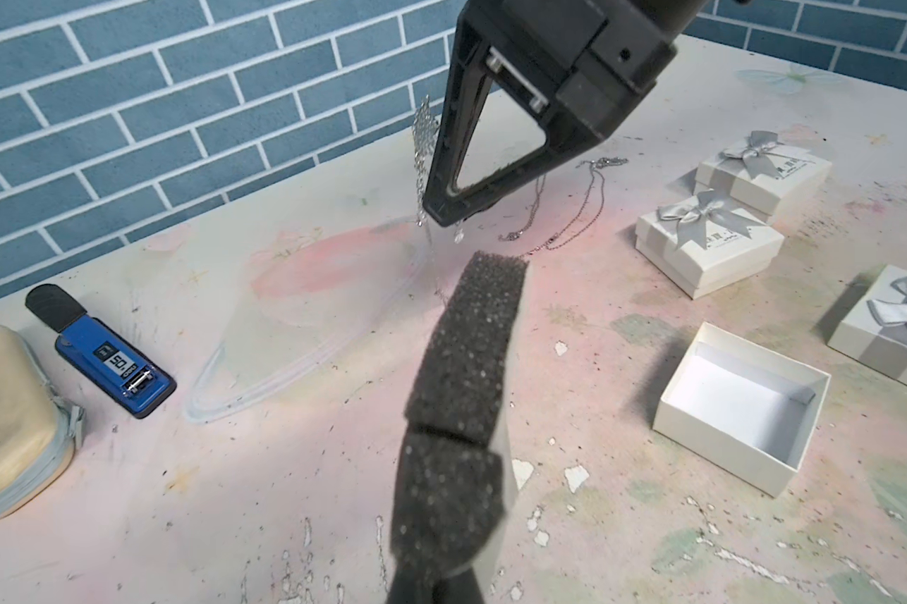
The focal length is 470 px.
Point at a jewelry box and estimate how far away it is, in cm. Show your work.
Location: (738, 399)
Edge pixels: (716, 465), (765, 348)
Apparent size = √((765 − 716)² + (465 − 348)²) = 127 px
Real size ≈ 7.9 cm
Distance = focal length × real size / apparent size = 470 × 7.9 / 127 = 29.2 cm
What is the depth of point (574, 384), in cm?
32.6
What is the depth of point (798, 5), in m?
0.645
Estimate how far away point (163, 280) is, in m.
0.469
